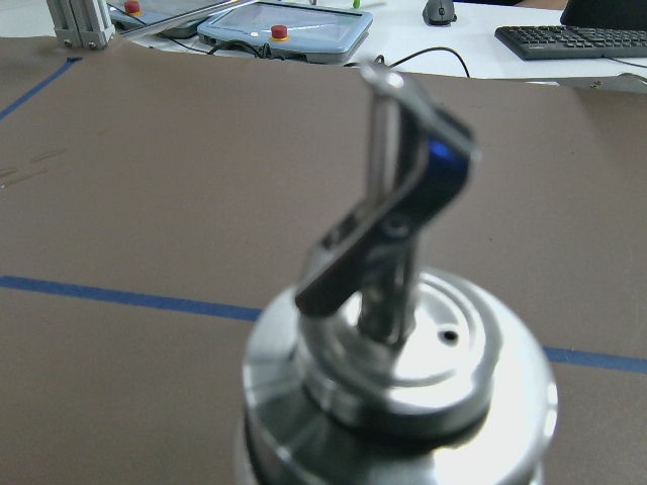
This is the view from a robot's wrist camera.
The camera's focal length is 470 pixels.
> Which object, pixel x=603, y=419 or pixel x=507, y=20, has more distance to the camera? Tell me briefly.
Pixel x=507, y=20 is more distant.
> Estimate the distance between the camera and pixel x=23, y=362. Answer in mm. A rough figure will do. Tell me briefly.
Maybe 270 mm.
> Depth reading at pixel x=425, y=422 (mm)? A rough figure will do. Tell me briefly.
115 mm or so.
> Which object, pixel x=302, y=59 or pixel x=90, y=179, has more distance to the camera? Tell me briefly.
My answer is pixel x=302, y=59.
